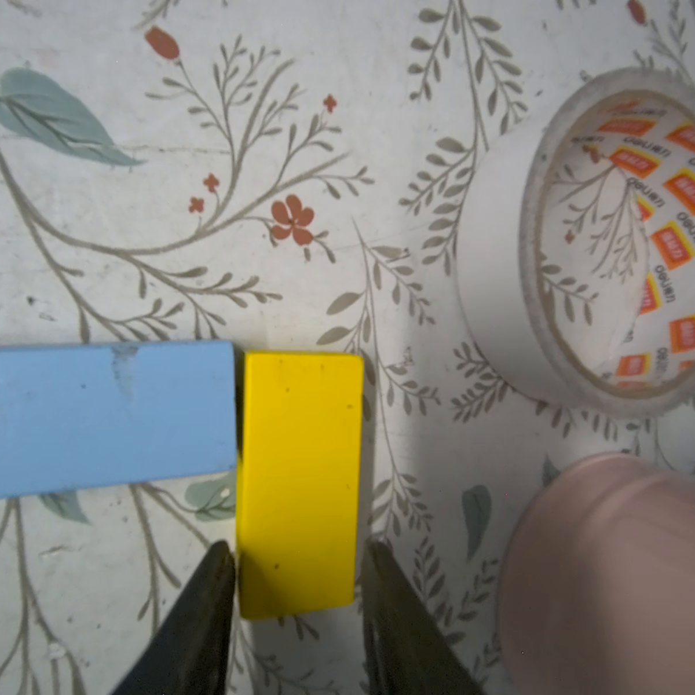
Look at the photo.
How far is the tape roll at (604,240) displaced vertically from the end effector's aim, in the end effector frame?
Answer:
up 6 cm
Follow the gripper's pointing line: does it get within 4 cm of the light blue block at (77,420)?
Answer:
no
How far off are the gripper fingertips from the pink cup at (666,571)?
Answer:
9 cm
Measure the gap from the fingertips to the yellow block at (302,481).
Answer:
2 cm
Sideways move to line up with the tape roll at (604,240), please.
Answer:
right 11 cm
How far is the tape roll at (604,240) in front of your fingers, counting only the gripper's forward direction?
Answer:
8 cm
